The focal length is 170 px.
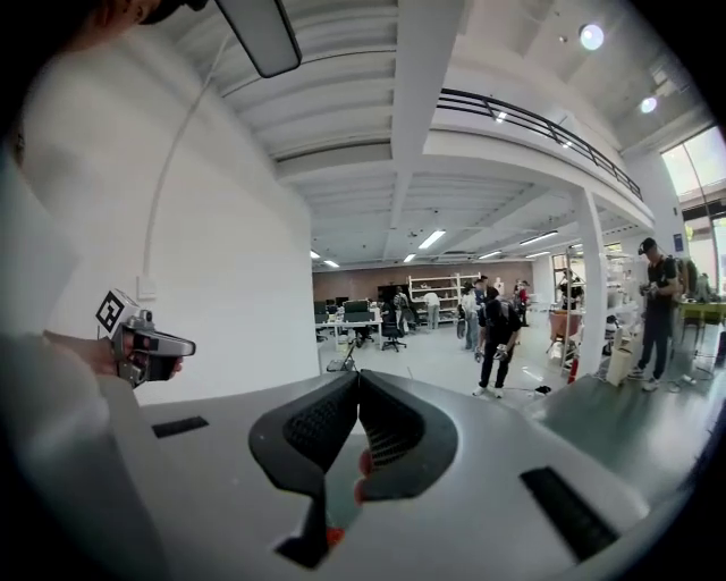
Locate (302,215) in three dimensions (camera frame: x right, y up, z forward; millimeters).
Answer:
(-807, 979, 2131)

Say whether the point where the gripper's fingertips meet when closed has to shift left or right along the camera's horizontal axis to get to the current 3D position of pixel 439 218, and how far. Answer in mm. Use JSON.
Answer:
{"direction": "right", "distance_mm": 1557}

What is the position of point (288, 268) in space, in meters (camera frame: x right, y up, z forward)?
(-0.793, 0.211, 1.752)

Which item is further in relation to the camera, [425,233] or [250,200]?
[425,233]

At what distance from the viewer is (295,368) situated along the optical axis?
1.713 m

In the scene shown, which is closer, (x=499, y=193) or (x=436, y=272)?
(x=499, y=193)

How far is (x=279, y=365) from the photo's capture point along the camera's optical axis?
55.80 inches

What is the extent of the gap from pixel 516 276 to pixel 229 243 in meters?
7.643

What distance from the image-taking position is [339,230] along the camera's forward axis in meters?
3.589

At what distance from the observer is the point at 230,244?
939 mm

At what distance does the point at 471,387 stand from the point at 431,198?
3.029m

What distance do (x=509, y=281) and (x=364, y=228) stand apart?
558.4 cm

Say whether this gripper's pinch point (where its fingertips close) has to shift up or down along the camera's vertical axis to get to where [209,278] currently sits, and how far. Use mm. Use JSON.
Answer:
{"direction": "up", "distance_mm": 105}

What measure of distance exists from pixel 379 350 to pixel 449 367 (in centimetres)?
184.4

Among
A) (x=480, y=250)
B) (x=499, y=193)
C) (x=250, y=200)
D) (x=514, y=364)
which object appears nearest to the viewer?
(x=250, y=200)

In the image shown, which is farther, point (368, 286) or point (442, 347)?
point (368, 286)

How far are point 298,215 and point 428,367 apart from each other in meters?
3.463

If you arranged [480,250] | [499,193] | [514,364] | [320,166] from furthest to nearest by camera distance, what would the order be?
[480,250] > [514,364] > [499,193] > [320,166]

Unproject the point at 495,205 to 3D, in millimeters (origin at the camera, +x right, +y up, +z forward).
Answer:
(2400, 1486, 2476)

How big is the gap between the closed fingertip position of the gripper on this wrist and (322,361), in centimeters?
394.2

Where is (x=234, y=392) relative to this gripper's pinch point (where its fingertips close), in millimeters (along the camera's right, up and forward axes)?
(-803, -605, 729)

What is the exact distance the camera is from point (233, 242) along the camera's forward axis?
0.961 metres

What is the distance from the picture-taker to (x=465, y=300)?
3668 millimetres

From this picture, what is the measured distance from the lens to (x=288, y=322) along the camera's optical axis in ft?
5.494

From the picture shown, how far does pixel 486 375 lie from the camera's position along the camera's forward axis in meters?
1.961

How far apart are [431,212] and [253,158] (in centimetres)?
288.2

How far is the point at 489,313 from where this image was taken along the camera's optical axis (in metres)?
1.676
